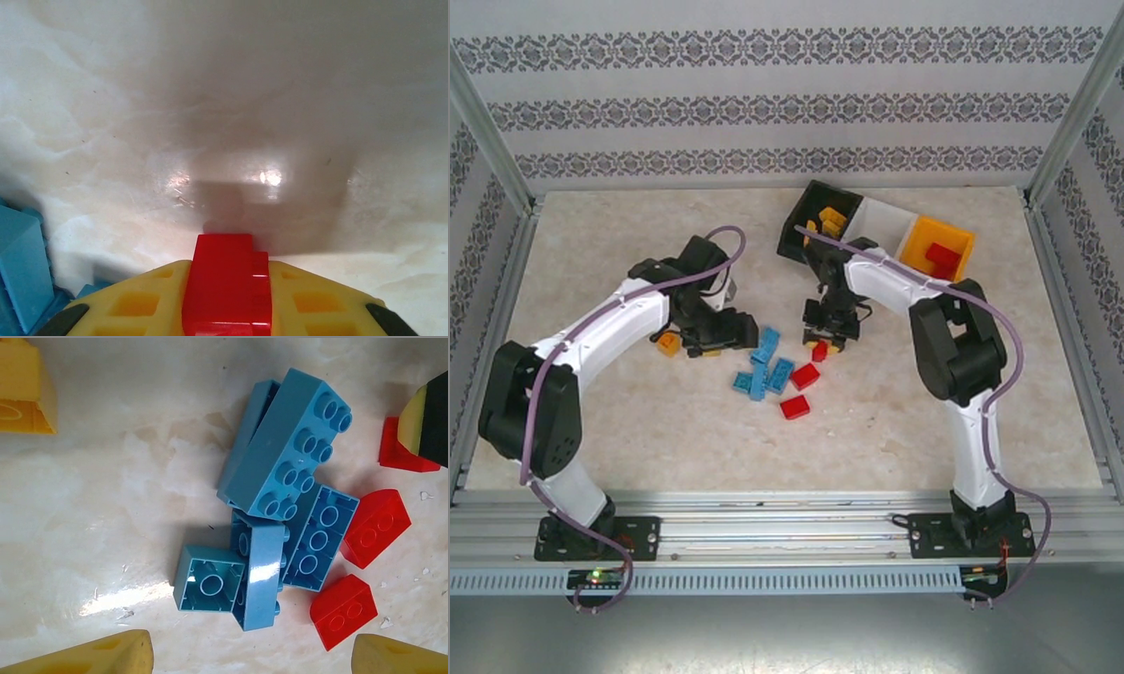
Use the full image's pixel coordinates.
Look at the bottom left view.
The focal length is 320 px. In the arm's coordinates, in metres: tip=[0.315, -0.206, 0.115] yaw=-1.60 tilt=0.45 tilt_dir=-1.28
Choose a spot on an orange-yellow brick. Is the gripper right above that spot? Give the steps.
Orange-yellow brick: pixel (24, 386)
Where the gripper would land: (186, 550)
Offset right in the image ≈ -0.056 m
Offset up in the image ≈ 0.075 m
Image right, in the arm's axes = (cos(yaw), sin(yaw)) = (cos(-1.60), sin(-1.60)) = (-0.029, -1.000)
Image up, in the arm's axes = (-sin(yaw), cos(yaw)) = (1.000, -0.029)
Move = offset right * image right + offset up * image up = -0.056 * (-0.029, -1.000) + 0.075 * (1.000, -0.029) = (0.077, 0.054) m
New position = tip + move = (0.315, -0.206) + (0.077, 0.054) = (0.392, -0.152) m
Distance to move = sqrt(0.077^2 + 0.054^2) = 0.094 m
Lined up (within 0.02 m)? 0.094 >= 0.02, so no
